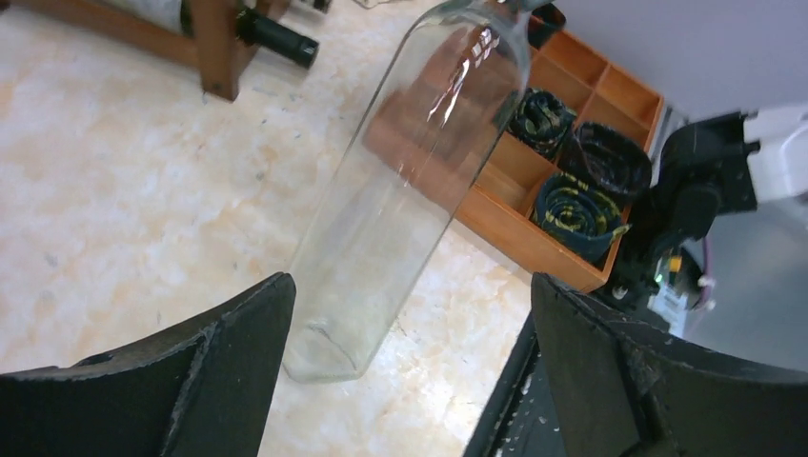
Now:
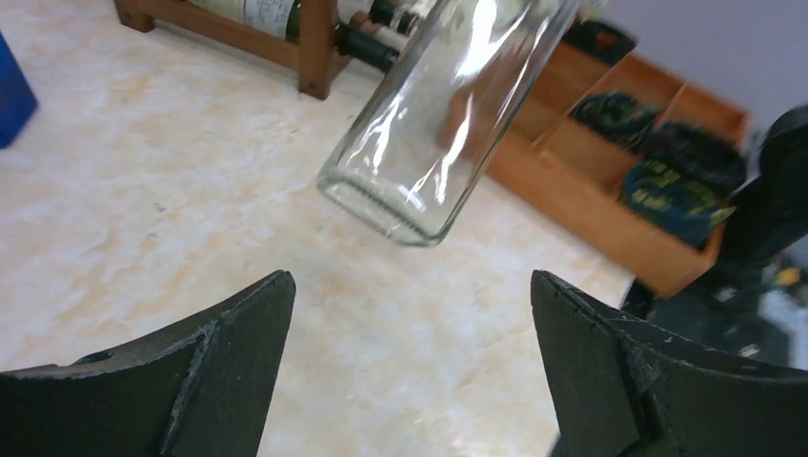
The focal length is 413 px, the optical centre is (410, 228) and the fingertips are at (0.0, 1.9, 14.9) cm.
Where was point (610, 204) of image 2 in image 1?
[522, 222]
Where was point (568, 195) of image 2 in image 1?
[485, 210]
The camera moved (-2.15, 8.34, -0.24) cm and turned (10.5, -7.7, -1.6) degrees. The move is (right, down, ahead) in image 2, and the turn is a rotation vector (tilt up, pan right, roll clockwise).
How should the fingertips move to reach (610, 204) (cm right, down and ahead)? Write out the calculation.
Match in image 1: (522, 222)
Lens distortion: small
With the camera's turn undone = (522, 222) rotated by (-10.5, 7.7, 1.6) degrees = (586, 304)
Disparity in y = 304 − 204 = 100 px
Pixels from centre = 304 − 228 = 76 px
Depth = (focal length × move down − pixels from centre × move ahead) ÷ disparity = (413 × 8.34 − 76 × (-0.24)) ÷ 100 = (3444.42 − (-18.24)) ÷ 100 = 3462.66 ÷ 100 = 34.6 cm
Right of the camera = (x − centre x) × depth ÷ focal length = (610 − 410) × 34.6 ÷ 413 = 16.8 cm
Down from the camera = (y − centre y) × depth ÷ focal length = (204 − 228) × 34.6 ÷ 413 = -2.0 cm
Offset = (right, down, depth) − fingertips = (16.8, -2.0, 34.6) − (0.0, 1.9, 14.9) = (16.8, -3.9, 19.7) cm
Between the fingers? no
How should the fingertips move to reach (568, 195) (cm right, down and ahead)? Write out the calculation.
Match in image 1: (485, 210)
Lens distortion: small
With the camera's turn undone = (485, 210) rotated by (-10.5, 7.7, 1.6) degrees = (545, 290)
Disparity in y = 290 − 195 = 95 px
Pixels from centre = 290 − 228 = 62 px
Depth = (focal length × move down − pixels from centre × move ahead) ÷ disparity = (413 × 8.34 − 62 × (-0.24)) ÷ 95 = (3444.42 − (-14.88)) ÷ 95 = 3459.3 ÷ 95 = 36.4 cm
Right of the camera = (x − centre x) × depth ÷ focal length = (568 − 410) × 36.4 ÷ 413 = 13.9 cm
Down from the camera = (y − centre y) × depth ÷ focal length = (195 − 228) × 36.4 ÷ 413 = -2.9 cm
Offset = (right, down, depth) − fingertips = (13.9, -2.9, 36.4) − (0.0, 1.9, 14.9) = (13.9, -4.8, 21.5) cm
Between the fingers? no
